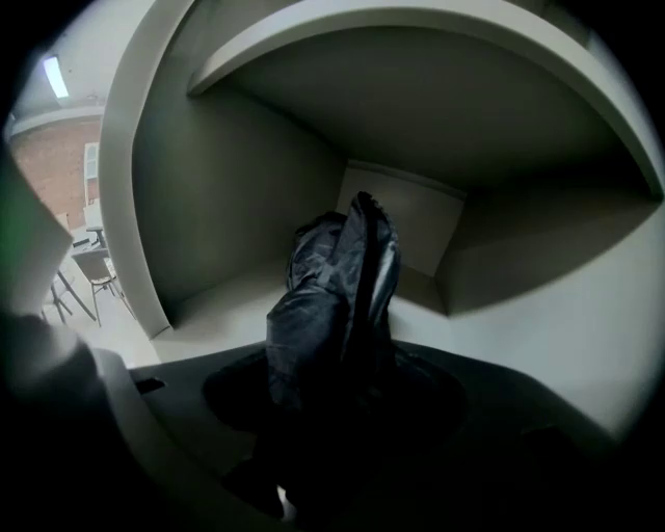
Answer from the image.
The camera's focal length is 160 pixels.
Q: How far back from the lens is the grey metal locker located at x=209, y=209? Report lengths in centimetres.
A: 11.9 centimetres.
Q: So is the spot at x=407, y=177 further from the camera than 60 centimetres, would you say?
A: No.
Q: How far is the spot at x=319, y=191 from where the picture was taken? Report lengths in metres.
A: 0.281 metres.
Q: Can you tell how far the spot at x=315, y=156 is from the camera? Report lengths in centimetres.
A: 22.6 centimetres.
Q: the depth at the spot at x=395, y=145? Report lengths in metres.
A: 0.171 metres.
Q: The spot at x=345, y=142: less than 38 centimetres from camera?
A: Yes.
